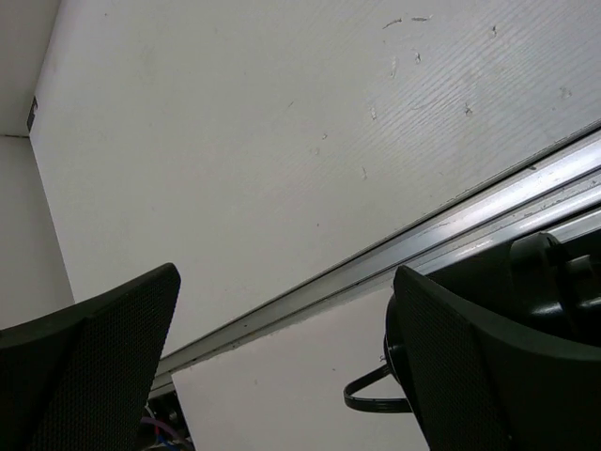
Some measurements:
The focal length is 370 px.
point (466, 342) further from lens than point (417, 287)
no
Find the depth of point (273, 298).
15 inches
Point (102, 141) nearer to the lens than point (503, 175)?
no
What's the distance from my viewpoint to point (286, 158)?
14 inches
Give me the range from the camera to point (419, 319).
5 inches
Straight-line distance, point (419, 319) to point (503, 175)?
6 inches
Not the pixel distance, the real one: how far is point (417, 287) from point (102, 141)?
26 inches
